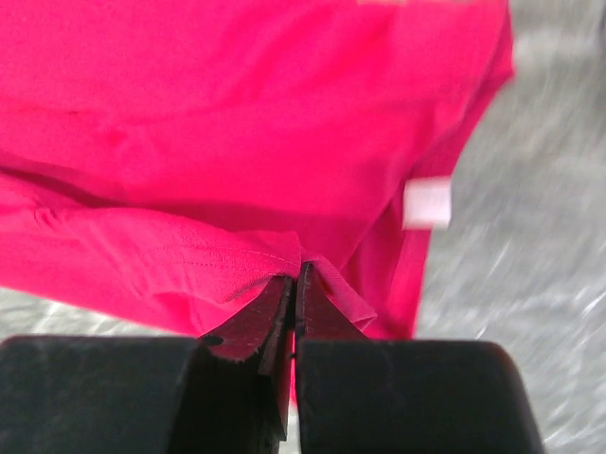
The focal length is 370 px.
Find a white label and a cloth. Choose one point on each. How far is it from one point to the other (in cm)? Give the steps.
White label: at (428, 200), depth ≈ 22.9 cm
Cloth: at (196, 147), depth ≈ 21.0 cm
Offset across the image ≈ 14.0 cm
Depth offset = 22.9 - 21.0 = 1.9 cm
Distance = √(offset across the image² + depth offset²) = √(14.0² + 1.9²) = 14.1 cm
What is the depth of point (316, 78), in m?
0.207
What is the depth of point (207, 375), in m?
0.038
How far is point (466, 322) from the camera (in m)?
0.281
